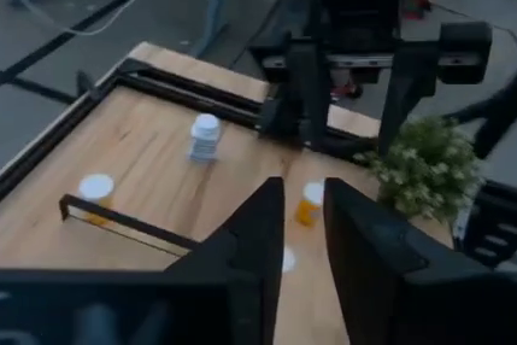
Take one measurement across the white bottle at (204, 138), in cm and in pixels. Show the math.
Actual size: about 8.9 cm
Opposite edges: (202, 160), (207, 113)
Size in pixels = sqrt((207 - 202)^2 + (160 - 113)^2) = 47 px
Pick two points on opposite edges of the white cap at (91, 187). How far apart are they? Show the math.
Actual size: about 4.6 cm
Opposite edges: (78, 187), (113, 187)
Size in pixels = 113 - 78 = 35 px
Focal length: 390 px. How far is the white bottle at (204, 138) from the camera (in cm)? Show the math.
Depth = focal length * actual size / size in pixels = 390 * 8.9 / 47 = 73.9 cm
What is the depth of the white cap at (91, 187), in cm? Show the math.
Depth = focal length * actual size / size in pixels = 390 * 4.6 / 35 = 51.3 cm
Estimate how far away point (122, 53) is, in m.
2.30
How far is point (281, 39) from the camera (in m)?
0.31
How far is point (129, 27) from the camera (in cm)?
252.4
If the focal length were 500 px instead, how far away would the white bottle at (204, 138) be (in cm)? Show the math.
Depth = focal length * actual size / size in pixels = 500 * 8.9 / 47 = 94.7 cm
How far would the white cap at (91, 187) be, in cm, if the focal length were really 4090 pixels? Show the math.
Depth = focal length * actual size / size in pixels = 4090 * 4.6 / 35 = 537.5 cm
